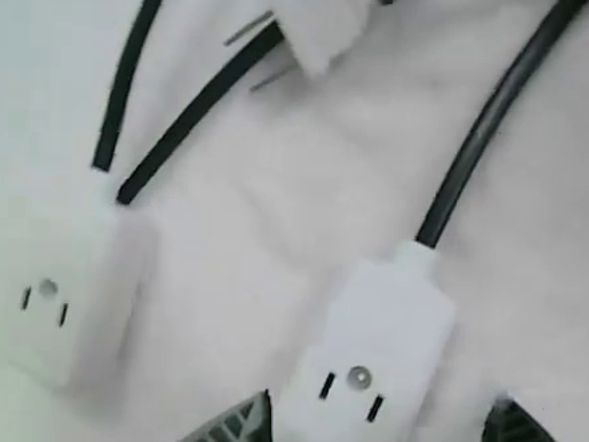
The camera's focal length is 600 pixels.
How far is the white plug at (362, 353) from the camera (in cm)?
13.0
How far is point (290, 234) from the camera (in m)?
0.150
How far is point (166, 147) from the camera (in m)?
0.155
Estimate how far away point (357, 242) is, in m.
0.144
